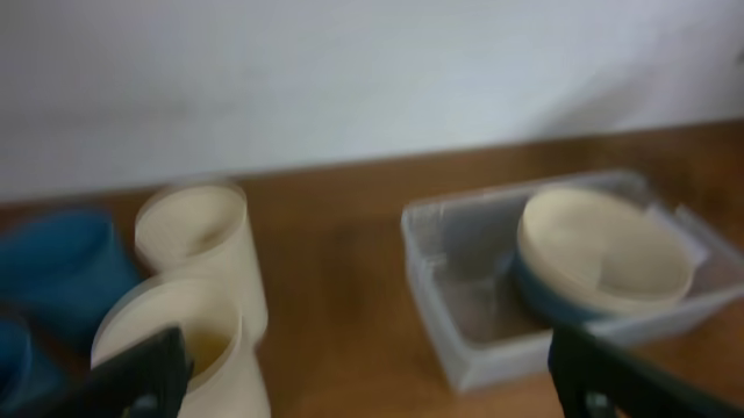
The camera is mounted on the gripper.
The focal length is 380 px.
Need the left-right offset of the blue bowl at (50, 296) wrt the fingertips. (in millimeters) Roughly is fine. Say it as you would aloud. left: two hundred thirty-five millimetres
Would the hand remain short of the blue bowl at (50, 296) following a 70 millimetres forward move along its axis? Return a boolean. true
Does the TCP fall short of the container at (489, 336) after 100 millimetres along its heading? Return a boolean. true
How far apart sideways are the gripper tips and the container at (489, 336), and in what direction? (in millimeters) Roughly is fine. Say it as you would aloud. right: one hundred thirty millimetres
